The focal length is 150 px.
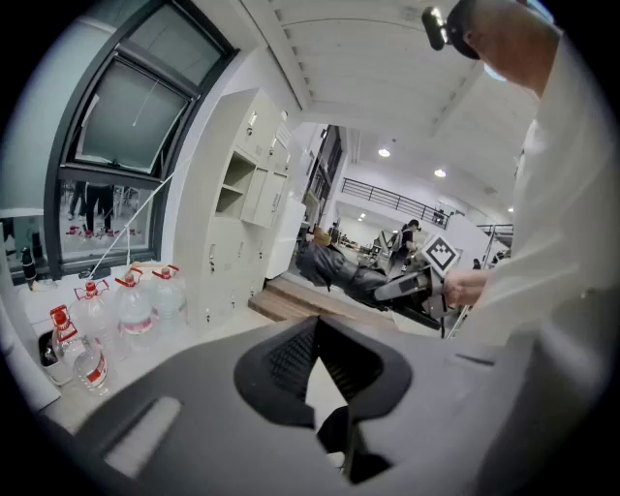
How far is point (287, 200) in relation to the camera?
153.0 centimetres

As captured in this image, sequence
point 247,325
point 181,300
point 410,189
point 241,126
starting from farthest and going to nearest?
1. point 410,189
2. point 247,325
3. point 181,300
4. point 241,126

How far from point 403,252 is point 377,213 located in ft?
11.277

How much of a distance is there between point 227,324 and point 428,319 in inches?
57.01

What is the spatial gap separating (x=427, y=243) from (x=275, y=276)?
1.938 metres

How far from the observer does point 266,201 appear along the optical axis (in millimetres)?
1019

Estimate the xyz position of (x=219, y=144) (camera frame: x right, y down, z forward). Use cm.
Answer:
(-57.5, -63.7, 70.9)

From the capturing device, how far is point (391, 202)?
17.706ft

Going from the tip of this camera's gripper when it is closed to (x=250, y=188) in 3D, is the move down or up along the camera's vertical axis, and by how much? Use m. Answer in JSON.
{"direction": "up", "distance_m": 0.485}

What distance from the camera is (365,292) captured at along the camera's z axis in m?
0.276

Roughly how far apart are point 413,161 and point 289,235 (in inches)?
242.07

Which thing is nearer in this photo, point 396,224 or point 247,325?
point 247,325

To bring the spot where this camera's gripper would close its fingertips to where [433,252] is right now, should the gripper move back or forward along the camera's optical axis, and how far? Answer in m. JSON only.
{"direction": "forward", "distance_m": 0.121}

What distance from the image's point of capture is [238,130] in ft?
2.211

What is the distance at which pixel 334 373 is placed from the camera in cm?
8.3

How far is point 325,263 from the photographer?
0.976 ft

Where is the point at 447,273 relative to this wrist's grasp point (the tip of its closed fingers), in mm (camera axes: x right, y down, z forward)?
(242, -4, 101)

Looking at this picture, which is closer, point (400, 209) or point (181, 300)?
point (181, 300)

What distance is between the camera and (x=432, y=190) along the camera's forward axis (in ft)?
16.549

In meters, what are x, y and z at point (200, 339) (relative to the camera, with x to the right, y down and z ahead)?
(-0.852, 0.708, 0.840)

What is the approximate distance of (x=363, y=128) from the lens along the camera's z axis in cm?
168.3

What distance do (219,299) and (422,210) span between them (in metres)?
7.157

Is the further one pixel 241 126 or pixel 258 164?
pixel 258 164

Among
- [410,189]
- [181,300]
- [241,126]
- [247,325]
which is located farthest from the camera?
[410,189]

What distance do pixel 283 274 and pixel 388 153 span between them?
6060 millimetres

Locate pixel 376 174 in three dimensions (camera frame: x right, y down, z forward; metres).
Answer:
(2.700, -3.029, 5.475)

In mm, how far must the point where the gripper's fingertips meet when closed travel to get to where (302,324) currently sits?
24
